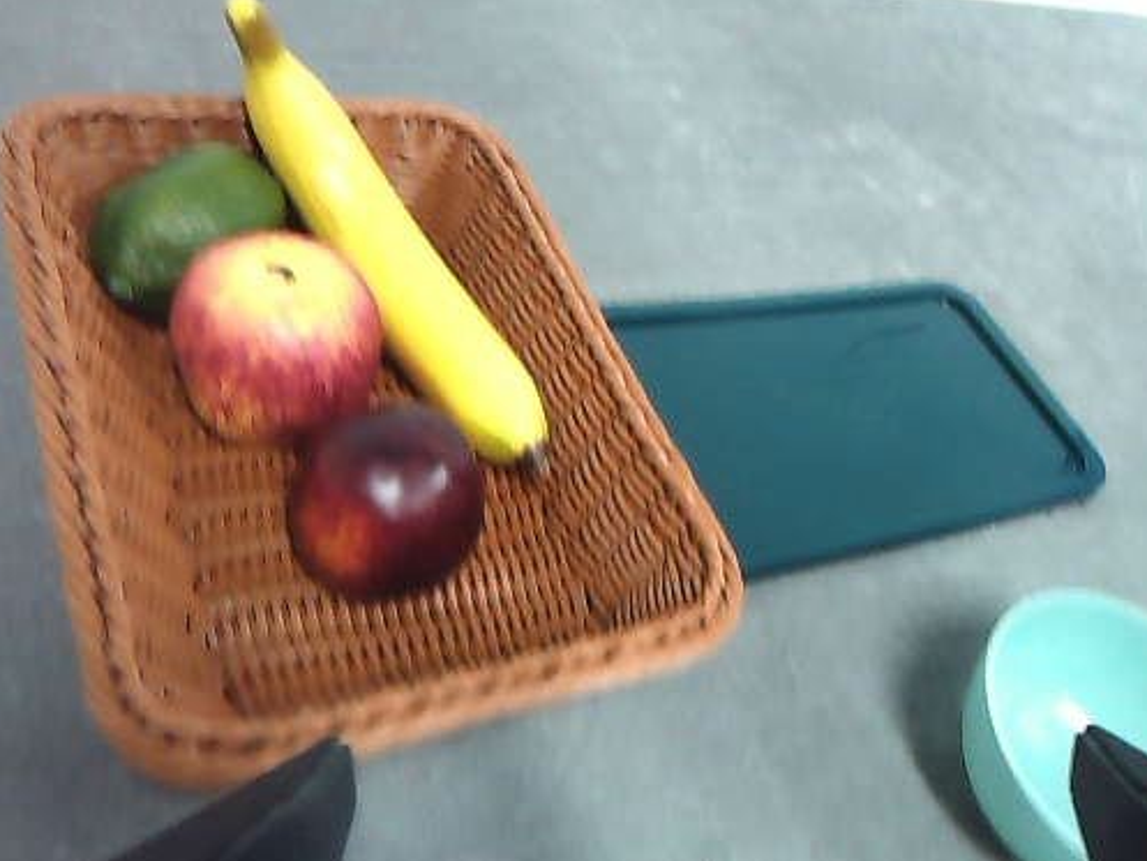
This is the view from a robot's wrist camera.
[request] If a pointer landed on the long yellow banana when it was meant for the dark green avocado-like fruit at pixel column 183, row 213, which direction would correct it, left or right?
[reply] left
[request] In a top-to-bottom list of what's in the photo, would the long yellow banana be placed after the glossy dark maroon round plum?
[reply] no
[request] If the gripper is at the image centre, which way, left or right, must it move in the image to get away from the long yellow banana?
[reply] right
[request] To push the dark green avocado-like fruit at pixel column 183, row 213 closer to the glossy dark maroon round plum, which way in the camera image should the gripper shove it, left or right?
[reply] right
[request] Looking at a transparency of this image from the side where it reads correctly, is the glossy dark maroon round plum to the right or left?
[reply] left
